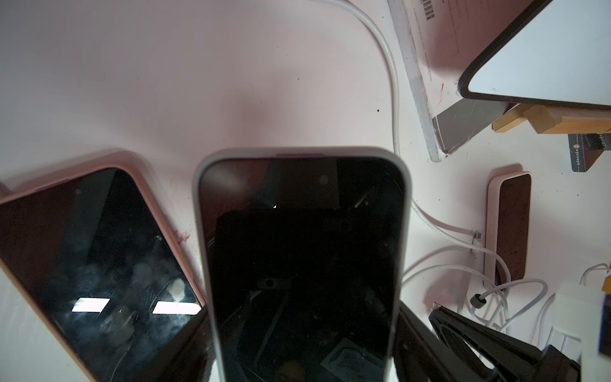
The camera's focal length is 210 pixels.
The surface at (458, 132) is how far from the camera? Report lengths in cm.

22.6 cm

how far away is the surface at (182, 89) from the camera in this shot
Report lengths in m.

0.143 m

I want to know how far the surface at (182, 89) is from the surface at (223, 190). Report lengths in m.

0.113 m

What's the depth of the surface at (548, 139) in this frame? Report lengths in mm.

308 mm

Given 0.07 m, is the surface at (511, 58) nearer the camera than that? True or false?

false

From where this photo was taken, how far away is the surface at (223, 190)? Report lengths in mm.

68 mm

